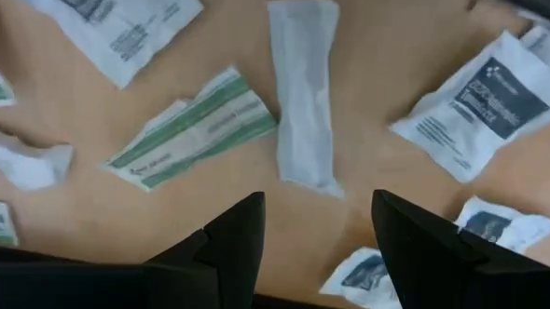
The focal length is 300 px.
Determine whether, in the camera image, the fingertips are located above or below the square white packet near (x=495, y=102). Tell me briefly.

The fingertips appear below the square white packet near (x=495, y=102) in the camera image.

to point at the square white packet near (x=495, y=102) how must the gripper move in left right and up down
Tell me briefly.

Adjust 7.4 centimeters right and 3.1 centimeters up.

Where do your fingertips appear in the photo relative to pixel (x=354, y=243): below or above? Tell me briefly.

The fingertips appear above pixel (x=354, y=243) in the photo.

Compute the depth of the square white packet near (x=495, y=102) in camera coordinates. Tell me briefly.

The square white packet near (x=495, y=102) sits about 12.2 centimeters away.

